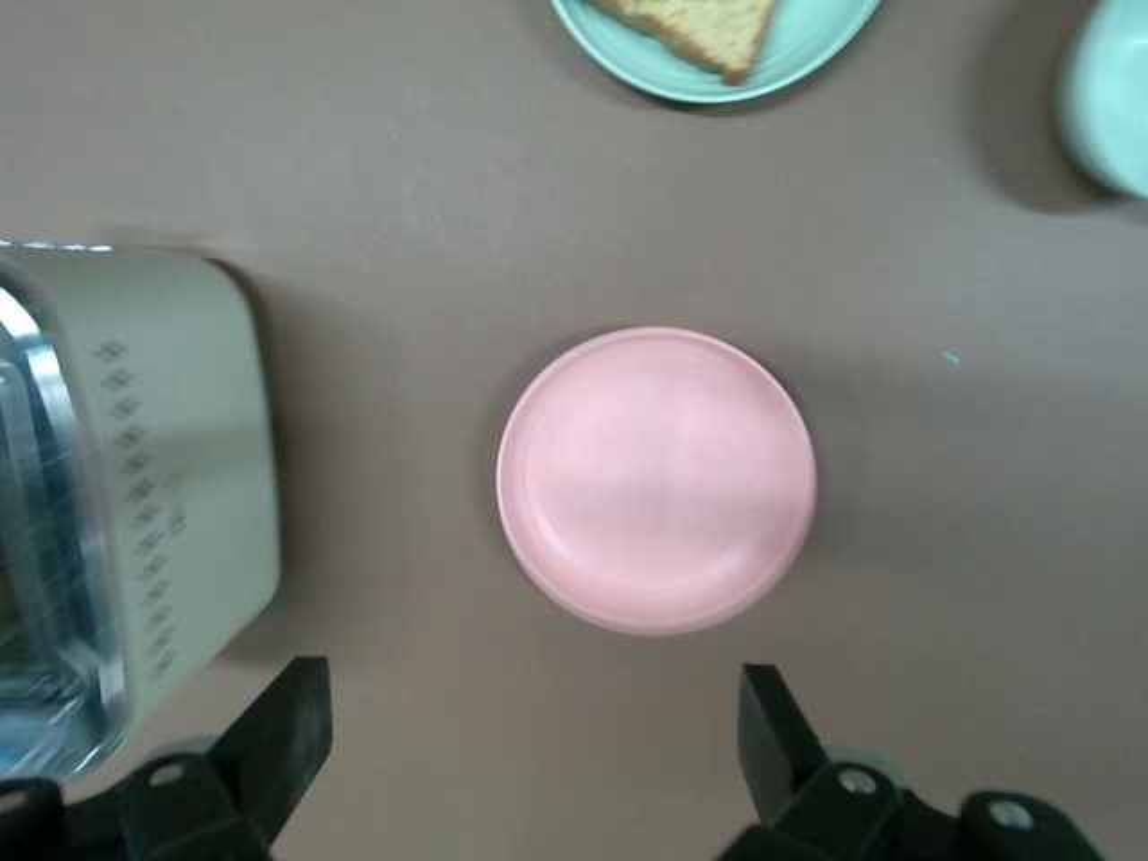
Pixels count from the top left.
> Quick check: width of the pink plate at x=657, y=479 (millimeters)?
203
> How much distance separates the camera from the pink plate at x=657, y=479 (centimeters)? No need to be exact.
46
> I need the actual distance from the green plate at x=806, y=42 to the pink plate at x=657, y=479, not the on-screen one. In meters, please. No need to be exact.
0.27
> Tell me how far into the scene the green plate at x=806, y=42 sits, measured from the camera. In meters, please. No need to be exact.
0.39
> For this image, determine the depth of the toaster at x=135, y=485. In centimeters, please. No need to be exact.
33
